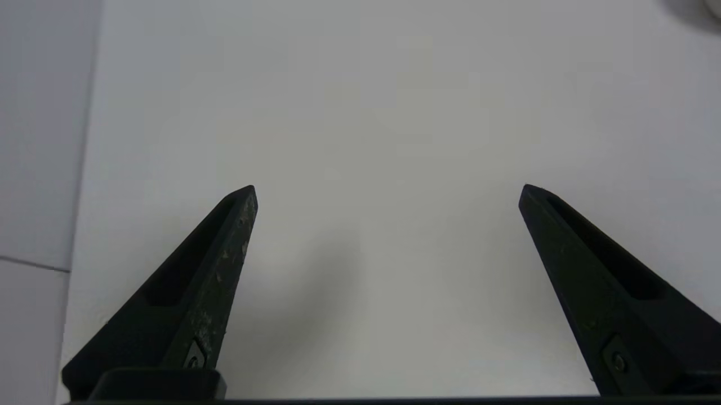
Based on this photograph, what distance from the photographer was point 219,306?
89 mm

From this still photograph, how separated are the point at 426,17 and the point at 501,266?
0.261m

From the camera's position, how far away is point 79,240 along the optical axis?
0.334 m

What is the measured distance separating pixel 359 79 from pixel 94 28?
32.3 centimetres

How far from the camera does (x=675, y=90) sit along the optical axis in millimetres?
312

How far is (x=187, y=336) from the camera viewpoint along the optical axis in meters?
0.072

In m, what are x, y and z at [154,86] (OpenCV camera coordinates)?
(-0.218, -0.122, 0.387)

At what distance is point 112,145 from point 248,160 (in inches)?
5.90

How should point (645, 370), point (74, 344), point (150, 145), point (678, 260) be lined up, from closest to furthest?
point (645, 370), point (678, 260), point (74, 344), point (150, 145)

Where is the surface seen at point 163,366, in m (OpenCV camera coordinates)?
(-0.033, 0.028, 0.061)

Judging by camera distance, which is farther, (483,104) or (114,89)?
(114,89)

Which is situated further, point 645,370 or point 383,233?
point 383,233

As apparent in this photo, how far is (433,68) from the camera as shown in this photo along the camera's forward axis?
0.350 meters

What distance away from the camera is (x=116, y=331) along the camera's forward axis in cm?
6.7

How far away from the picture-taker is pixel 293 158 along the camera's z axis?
1.103ft

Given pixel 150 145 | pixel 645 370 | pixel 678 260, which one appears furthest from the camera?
pixel 150 145

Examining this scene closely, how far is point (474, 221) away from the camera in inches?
11.64

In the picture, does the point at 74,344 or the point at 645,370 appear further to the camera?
the point at 74,344

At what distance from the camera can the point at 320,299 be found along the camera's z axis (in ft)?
0.951

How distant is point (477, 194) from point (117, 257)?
322 mm

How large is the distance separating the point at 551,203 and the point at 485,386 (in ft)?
0.659

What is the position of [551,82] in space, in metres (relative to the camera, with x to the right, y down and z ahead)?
(0.178, -0.107, 0.329)

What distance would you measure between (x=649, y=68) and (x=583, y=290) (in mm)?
342
